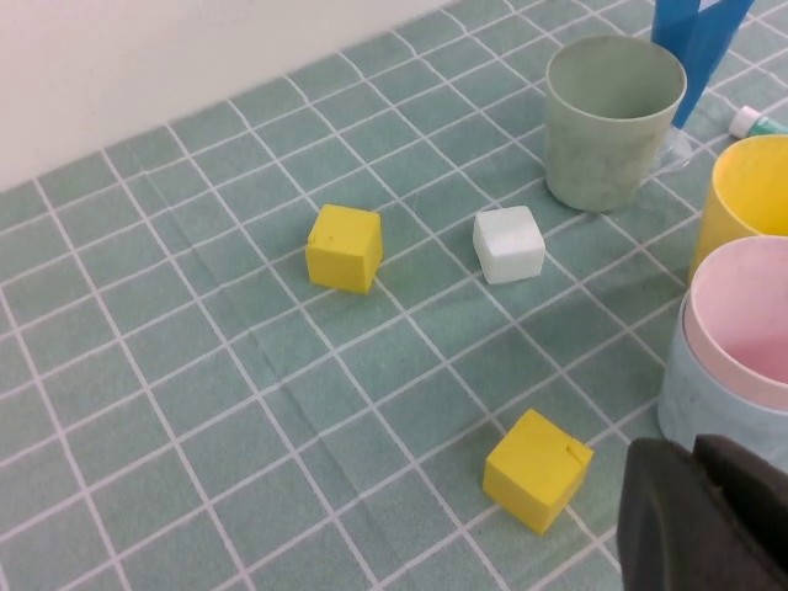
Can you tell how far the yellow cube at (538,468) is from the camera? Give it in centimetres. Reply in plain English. 33.8 centimetres from the camera.
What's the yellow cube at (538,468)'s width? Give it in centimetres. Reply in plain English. About 4.2 centimetres across.
